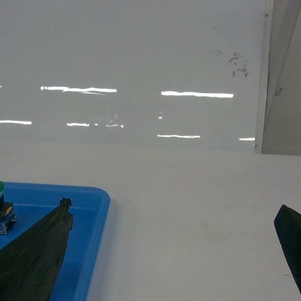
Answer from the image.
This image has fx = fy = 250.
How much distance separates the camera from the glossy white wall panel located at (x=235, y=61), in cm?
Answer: 61.7
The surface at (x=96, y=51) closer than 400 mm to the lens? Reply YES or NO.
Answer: NO
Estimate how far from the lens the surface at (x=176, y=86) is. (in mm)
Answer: 619
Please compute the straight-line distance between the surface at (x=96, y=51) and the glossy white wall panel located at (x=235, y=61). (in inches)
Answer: 13.3
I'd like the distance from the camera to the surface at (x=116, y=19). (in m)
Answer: 0.597
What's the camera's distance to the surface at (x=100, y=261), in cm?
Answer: 34.0
